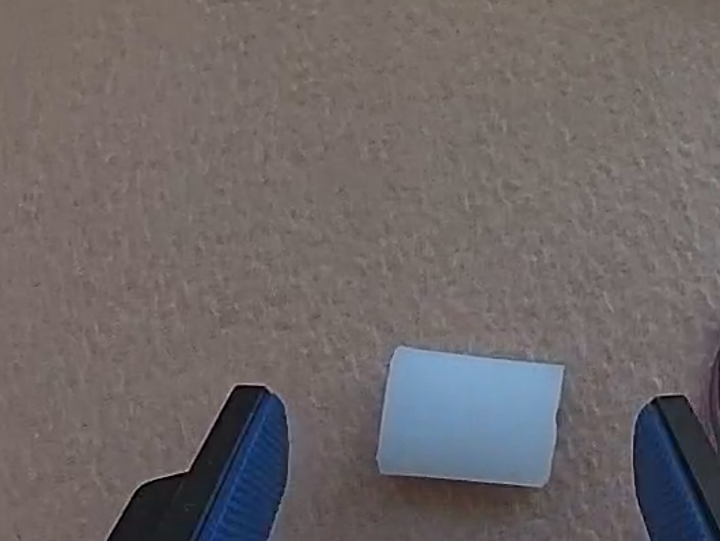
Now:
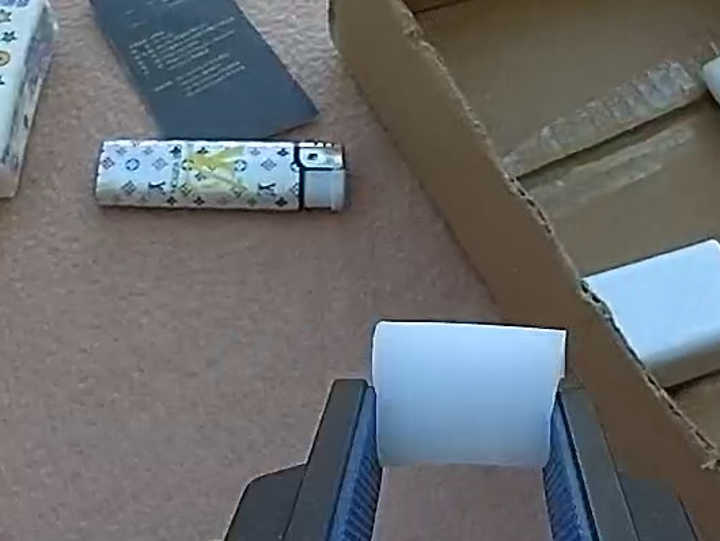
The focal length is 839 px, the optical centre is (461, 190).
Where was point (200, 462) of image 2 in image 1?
out of view
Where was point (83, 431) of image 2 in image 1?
out of view
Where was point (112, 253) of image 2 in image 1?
out of view
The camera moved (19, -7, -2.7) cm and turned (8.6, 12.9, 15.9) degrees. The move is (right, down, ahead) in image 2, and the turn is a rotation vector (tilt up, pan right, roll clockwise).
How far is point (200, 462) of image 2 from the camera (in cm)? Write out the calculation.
Match in image 1: out of view, so can't triangulate
Depth by eye: about 21.8 cm
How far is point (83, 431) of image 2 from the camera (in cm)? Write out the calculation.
Match in image 1: out of view, so can't triangulate
Depth by eye: about 21.6 cm
